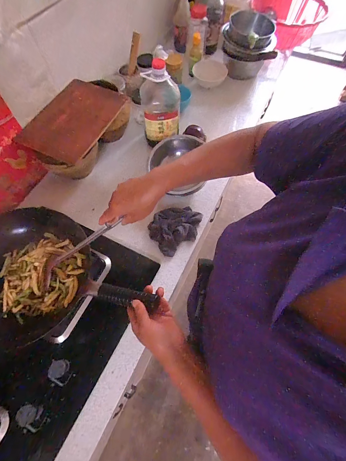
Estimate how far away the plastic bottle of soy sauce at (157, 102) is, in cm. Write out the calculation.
Edge pixels: (155, 58), (164, 139)
Actual size ≈ 26.9 cm
Apparent size = √((164 − 155)² + (139 − 58)²) = 81 px
Focal length ≈ 230 px
Distance = focal length × actual size / apparent size = 230 × 26.9 / 81 = 76.4 cm
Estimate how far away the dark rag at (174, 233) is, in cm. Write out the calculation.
Edge pixels: (147, 227), (198, 226)
Actual size ≈ 15.5 cm
Apparent size = √((198 − 147)² + (227 − 226)²) = 51 px
Distance = focal length × actual size / apparent size = 230 × 15.5 / 51 = 69.9 cm
